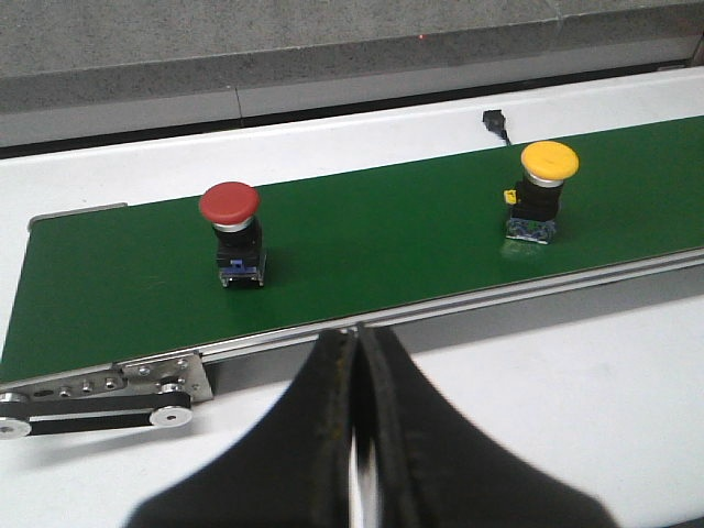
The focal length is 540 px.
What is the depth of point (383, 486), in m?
0.071
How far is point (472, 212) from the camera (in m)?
0.440
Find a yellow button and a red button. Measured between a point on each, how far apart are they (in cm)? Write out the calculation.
Yellow button: pixel (548, 160), depth ≈ 37.1 cm
Red button: pixel (228, 202), depth ≈ 33.3 cm
Gap across the image ≈ 21.3 cm
Depth gap = 37.1 - 33.3 = 3.8 cm
Straight-line distance = sqrt(gap across the image^2 + depth gap^2) = sqrt(21.3^2 + 3.8^2) = 21.6 cm
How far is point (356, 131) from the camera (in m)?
0.628
